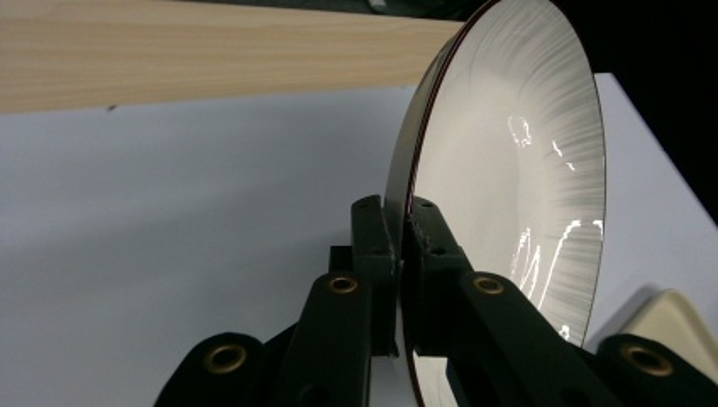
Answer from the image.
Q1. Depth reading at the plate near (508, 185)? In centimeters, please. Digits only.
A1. 19.1

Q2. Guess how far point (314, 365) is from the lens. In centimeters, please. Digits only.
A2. 5.2

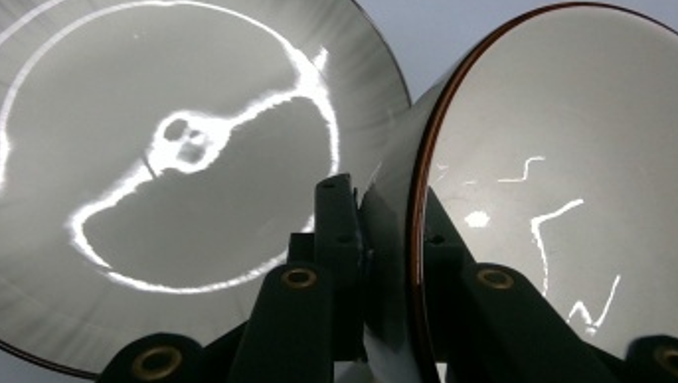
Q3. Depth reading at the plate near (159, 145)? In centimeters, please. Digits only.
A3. 17.2

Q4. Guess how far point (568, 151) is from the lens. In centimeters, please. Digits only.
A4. 14.0

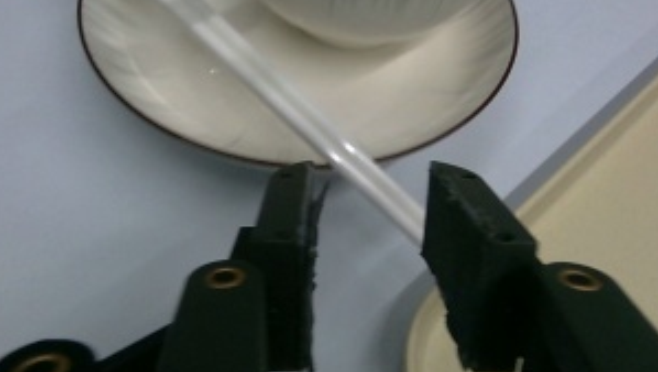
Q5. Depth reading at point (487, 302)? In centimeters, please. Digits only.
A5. 7.6

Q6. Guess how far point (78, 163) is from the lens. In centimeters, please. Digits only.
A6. 18.4

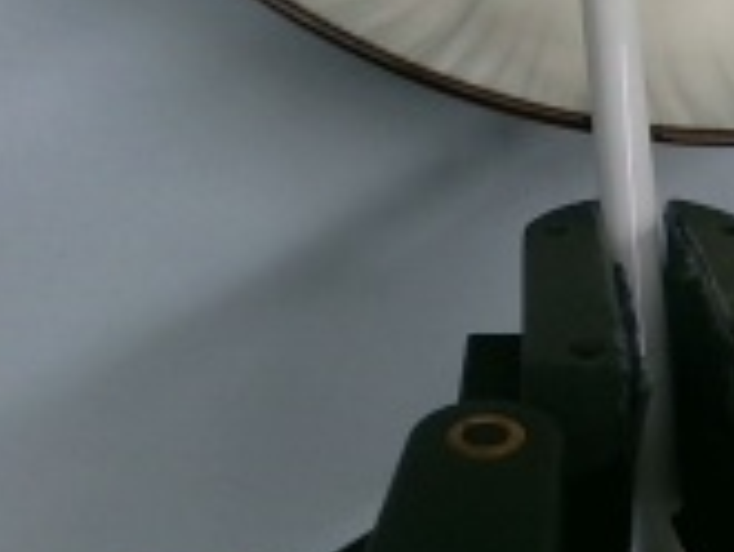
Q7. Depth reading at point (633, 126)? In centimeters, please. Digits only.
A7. 9.3

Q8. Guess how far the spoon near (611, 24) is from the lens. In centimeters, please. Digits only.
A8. 9.6

